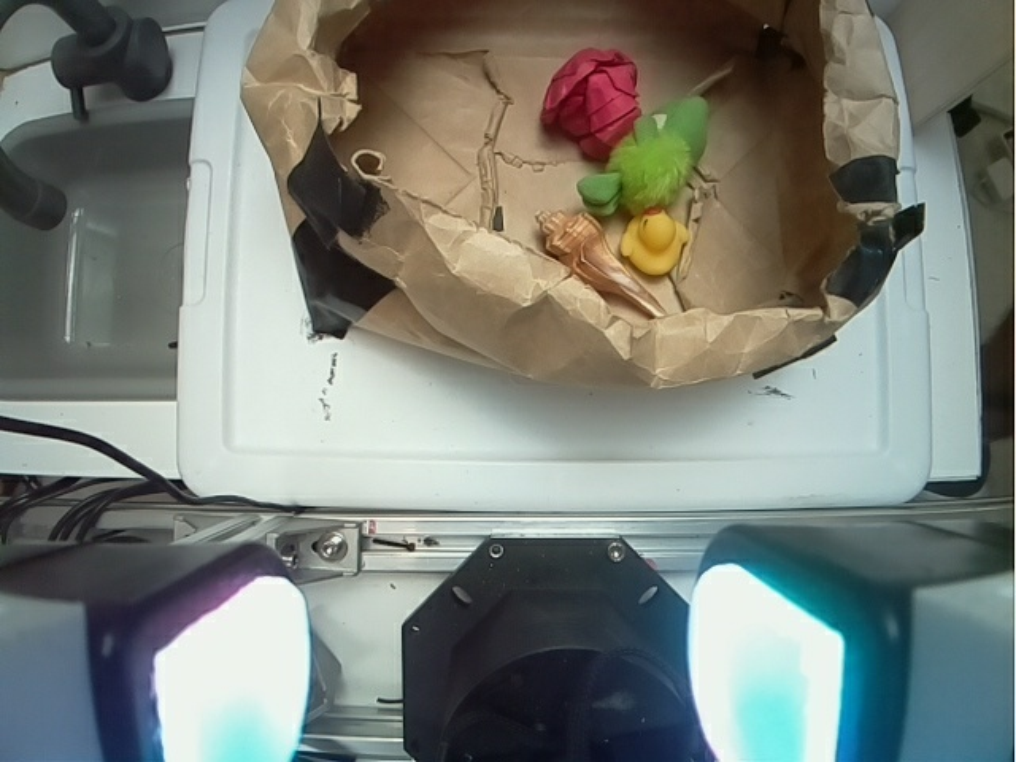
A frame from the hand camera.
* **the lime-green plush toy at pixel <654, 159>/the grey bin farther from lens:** The grey bin
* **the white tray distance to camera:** 28.2 centimeters
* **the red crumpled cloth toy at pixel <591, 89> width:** 4.8 centimeters
